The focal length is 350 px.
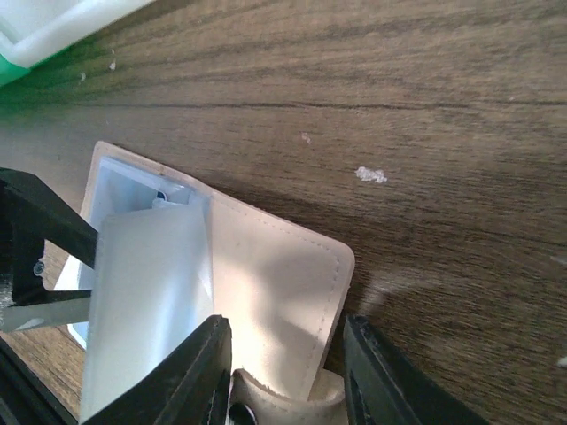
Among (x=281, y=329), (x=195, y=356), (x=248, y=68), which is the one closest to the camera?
(x=195, y=356)

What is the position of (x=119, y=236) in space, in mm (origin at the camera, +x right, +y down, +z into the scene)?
(-58, 9, 123)

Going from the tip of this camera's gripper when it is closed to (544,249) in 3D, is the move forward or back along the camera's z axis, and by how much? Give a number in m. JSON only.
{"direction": "back", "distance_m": 0.019}

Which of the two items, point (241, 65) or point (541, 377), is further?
point (241, 65)

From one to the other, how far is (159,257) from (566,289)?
117mm

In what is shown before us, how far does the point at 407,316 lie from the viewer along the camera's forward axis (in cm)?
9.3

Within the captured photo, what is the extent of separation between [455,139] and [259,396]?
7.9 cm

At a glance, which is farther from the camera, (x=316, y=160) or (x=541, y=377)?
(x=316, y=160)

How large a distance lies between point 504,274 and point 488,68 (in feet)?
0.164

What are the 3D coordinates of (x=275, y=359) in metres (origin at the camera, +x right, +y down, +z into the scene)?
(-0.002, 0.045, 0.104)

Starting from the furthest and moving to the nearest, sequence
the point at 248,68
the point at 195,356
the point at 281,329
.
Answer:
the point at 248,68
the point at 281,329
the point at 195,356

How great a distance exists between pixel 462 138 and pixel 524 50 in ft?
0.076

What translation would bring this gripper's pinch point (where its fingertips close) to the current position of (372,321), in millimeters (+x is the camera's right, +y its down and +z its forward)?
(24, -3, 3)

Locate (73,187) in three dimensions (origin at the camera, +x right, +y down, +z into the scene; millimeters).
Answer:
(-125, -15, 206)

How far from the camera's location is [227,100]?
5.29 inches

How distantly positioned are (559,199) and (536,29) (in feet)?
0.129

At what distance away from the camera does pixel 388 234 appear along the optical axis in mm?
97

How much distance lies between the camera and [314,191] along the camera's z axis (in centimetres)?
11.1

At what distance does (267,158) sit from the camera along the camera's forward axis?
0.122 m

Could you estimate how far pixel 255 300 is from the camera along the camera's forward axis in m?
0.109

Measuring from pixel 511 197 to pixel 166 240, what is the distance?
0.347 ft

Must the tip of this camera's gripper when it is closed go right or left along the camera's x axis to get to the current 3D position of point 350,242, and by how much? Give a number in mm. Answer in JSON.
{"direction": "right", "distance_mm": 19}

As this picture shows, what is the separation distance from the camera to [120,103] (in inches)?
7.04

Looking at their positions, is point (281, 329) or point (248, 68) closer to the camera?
point (281, 329)

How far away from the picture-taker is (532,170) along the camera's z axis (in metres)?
0.078

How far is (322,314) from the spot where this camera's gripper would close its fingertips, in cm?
1.2

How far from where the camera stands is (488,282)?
82 millimetres
